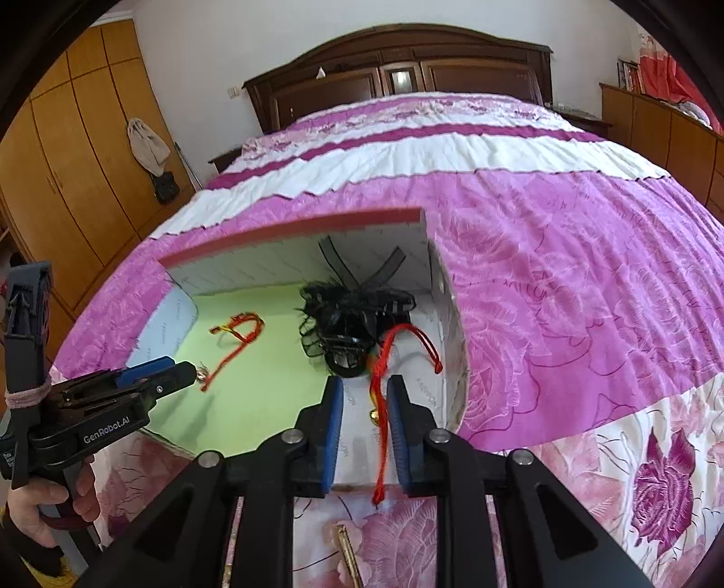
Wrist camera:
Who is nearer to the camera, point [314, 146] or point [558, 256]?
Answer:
Point [558, 256]
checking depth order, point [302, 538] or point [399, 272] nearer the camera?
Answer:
Point [302, 538]
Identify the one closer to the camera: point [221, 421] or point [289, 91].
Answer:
Point [221, 421]
